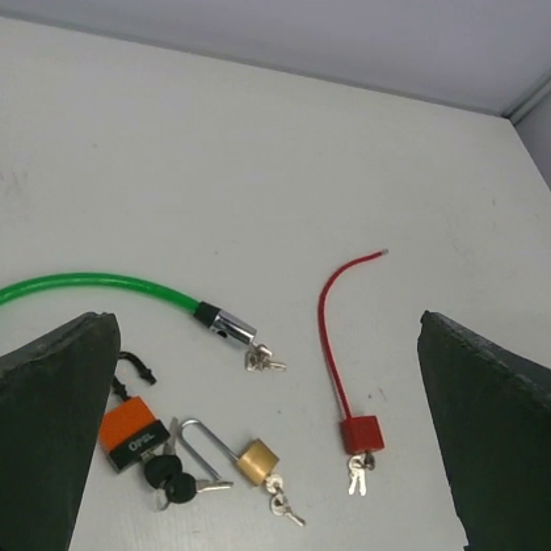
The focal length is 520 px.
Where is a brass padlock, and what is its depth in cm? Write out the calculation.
Pixel: (257, 462)
Edge pixels: (245, 474), (269, 450)
Size in pixels = √((269 - 245)² + (474 - 450)²) = 34 px
Physical size ≈ 2.8 cm
Distance = focal length · physical size / size in pixels = 520 · 2.8 / 34 = 42.8 cm
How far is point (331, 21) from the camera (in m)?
0.717
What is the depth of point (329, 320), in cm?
53.9
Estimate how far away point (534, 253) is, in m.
0.753
